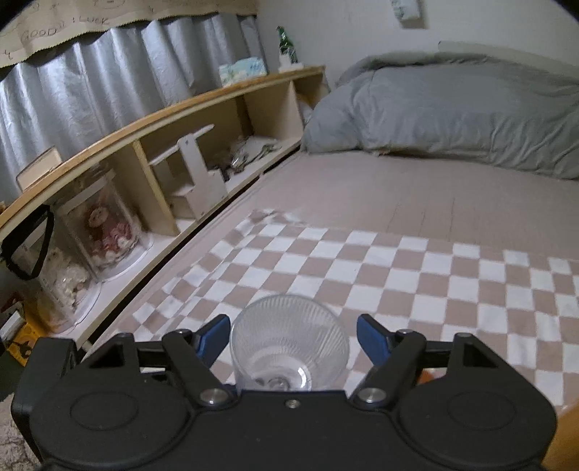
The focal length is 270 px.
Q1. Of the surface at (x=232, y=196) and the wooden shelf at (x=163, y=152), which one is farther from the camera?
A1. The surface at (x=232, y=196)

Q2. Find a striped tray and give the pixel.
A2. No striped tray visible

